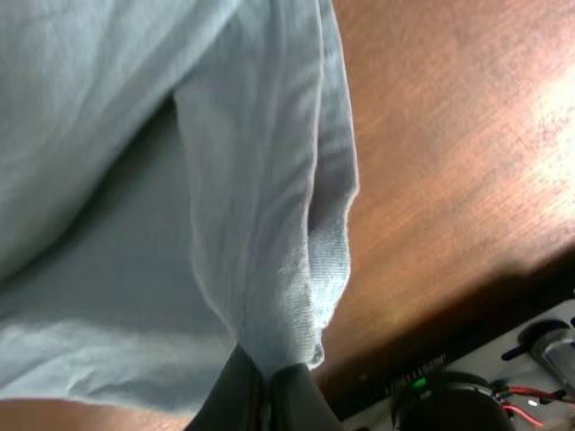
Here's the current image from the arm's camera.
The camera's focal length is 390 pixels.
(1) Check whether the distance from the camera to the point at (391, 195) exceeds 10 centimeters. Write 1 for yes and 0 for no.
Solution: 1
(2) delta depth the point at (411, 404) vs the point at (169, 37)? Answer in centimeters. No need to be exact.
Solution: 4
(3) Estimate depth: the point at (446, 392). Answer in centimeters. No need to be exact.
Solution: 23
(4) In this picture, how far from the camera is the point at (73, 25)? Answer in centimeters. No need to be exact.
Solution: 20
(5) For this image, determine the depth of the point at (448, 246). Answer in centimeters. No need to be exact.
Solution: 24
